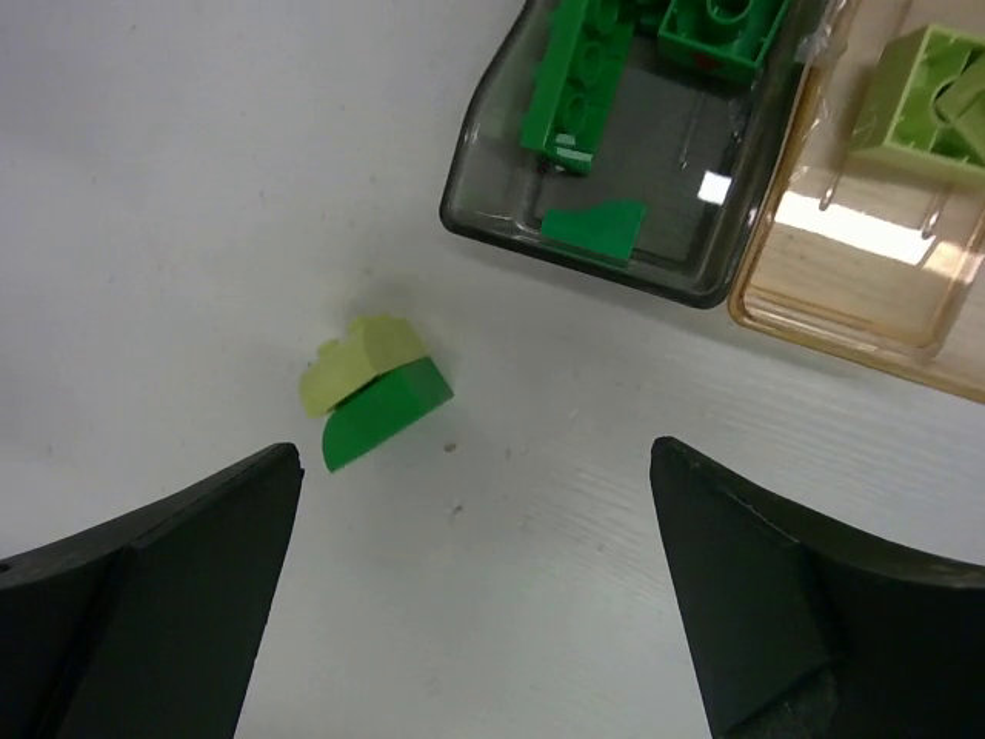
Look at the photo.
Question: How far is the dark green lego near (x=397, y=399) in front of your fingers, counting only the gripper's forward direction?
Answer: Roughly 52 mm.

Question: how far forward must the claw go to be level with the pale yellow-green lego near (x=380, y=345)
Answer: Roughly 66 mm.

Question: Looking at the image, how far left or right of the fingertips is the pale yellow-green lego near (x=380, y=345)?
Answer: Left: 35 mm.

